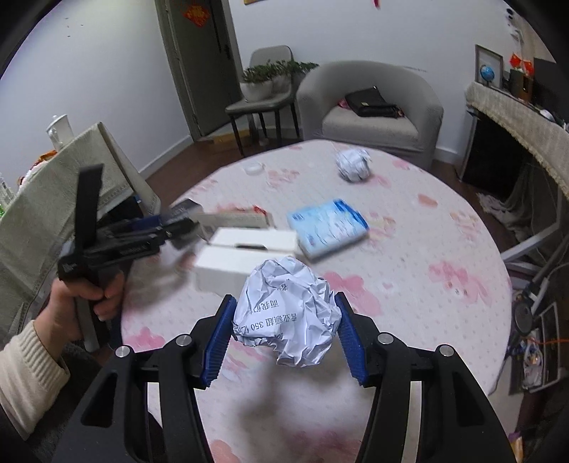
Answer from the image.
Of the point at 455,307 and the crumpled paper ball at 286,316, nearest the camera position is the crumpled paper ball at 286,316.
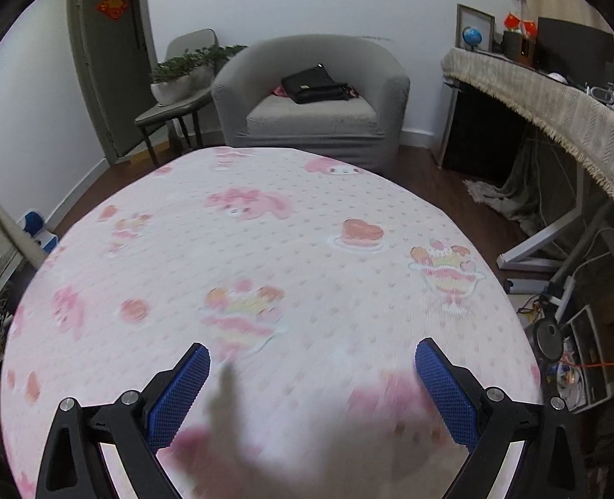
Of the pink patterned cloth at 271,258 and the point at 129,110, nearest the camera position is the pink patterned cloth at 271,258.
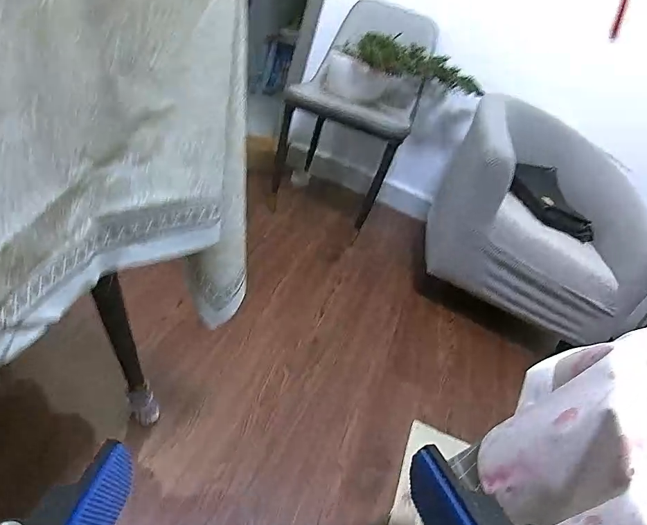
Of the point at 191,305 and the point at 305,220, nearest the camera position is the point at 191,305.
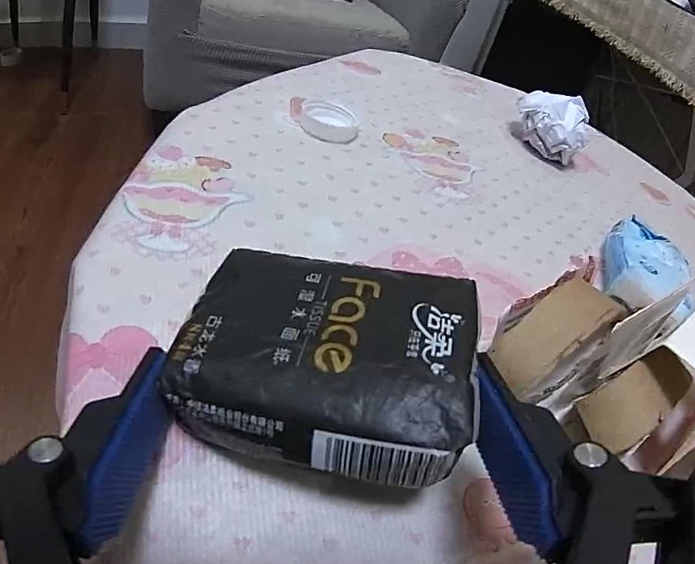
Of the point at 428,57 and the point at 651,466, nearest the camera position is the point at 651,466.
